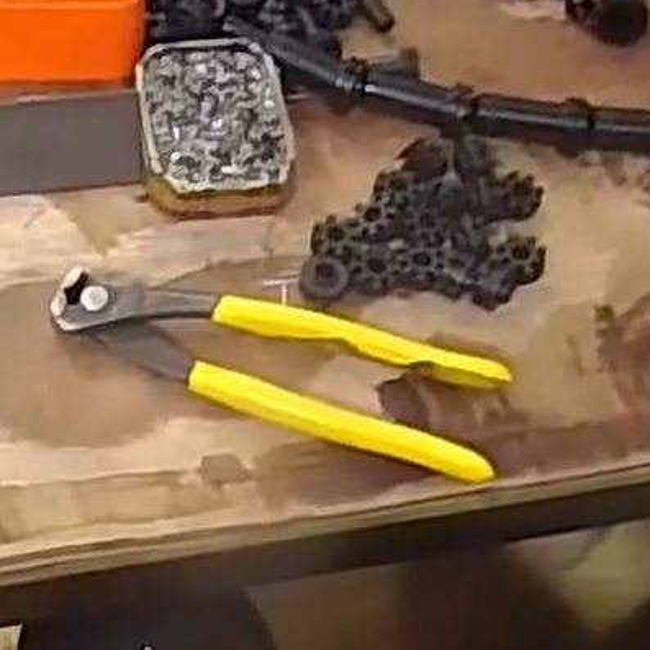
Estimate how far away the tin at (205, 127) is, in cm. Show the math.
Edges: (214, 38), (214, 216)
Real size across the line of sight ≈ 7.5 cm
Apparent size = 216 - 38 = 178 px
Focal length ≈ 1210 px
Distance = focal length * real size / apparent size = 1210 * 7.5 / 178 = 51.0 cm
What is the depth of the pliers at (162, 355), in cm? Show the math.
Edges: (72, 269), (494, 384)
Real size across the line of sight ≈ 16.3 cm
Apparent size = sqrt((494 - 72)^2 + (384 - 269)^2) = 437 px
Distance = focal length * real size / apparent size = 1210 * 16.3 / 437 = 45.1 cm
